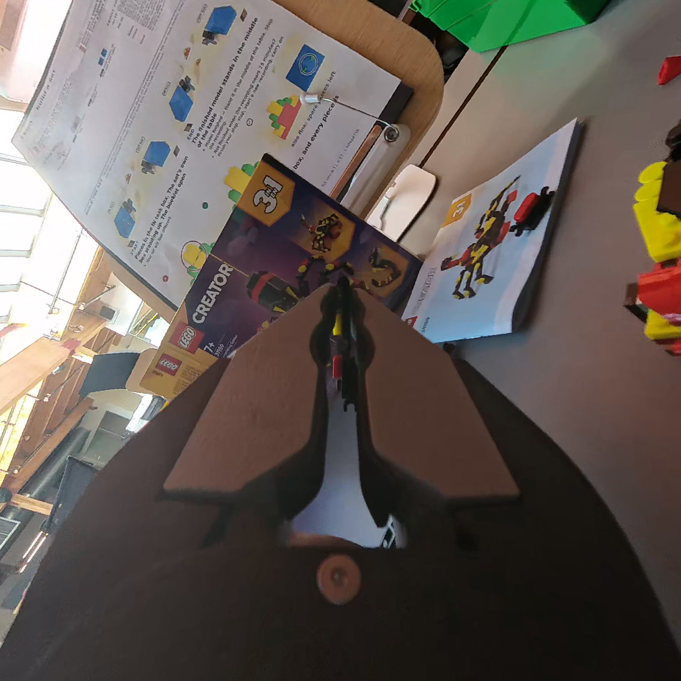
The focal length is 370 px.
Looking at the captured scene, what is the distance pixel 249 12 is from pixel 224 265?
0.796 ft

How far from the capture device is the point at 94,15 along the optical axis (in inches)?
15.71

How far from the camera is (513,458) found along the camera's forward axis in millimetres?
71

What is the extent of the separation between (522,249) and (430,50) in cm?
20.5

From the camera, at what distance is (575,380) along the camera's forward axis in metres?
0.130

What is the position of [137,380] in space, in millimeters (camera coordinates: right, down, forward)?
(-1068, 200, 1952)

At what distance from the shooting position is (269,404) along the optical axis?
0.083 metres

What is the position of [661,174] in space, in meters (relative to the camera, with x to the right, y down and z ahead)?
(0.104, -0.054, 0.115)

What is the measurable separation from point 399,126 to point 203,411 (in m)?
0.274

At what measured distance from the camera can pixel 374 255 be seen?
0.261 metres

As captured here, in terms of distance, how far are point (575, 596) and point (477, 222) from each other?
22.7 cm

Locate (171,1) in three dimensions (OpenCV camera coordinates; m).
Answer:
(-0.162, -0.327, 0.336)

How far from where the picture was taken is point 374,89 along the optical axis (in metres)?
0.287

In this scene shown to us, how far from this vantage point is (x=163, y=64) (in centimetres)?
34.3

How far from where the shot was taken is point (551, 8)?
0.246 metres

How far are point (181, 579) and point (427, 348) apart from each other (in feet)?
0.236

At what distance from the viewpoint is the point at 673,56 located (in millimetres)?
151
